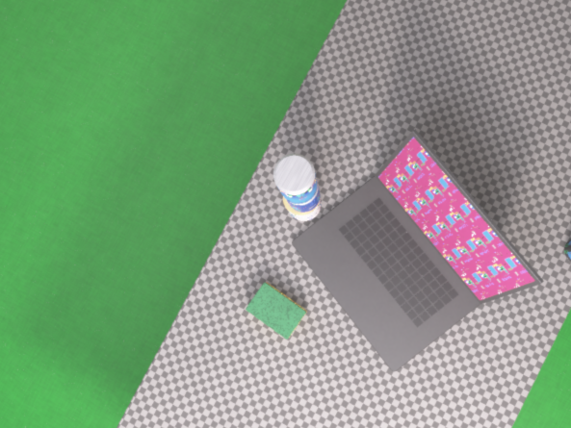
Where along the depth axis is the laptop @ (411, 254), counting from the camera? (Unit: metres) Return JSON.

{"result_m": 1.2}

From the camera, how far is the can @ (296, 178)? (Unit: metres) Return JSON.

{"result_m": 0.9}

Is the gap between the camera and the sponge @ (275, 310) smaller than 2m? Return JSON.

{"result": true}

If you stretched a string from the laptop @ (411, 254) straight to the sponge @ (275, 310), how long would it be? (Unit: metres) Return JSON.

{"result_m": 0.3}

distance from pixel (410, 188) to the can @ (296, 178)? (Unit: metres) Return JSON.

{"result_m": 0.3}

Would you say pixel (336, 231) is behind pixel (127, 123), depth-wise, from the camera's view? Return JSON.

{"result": false}

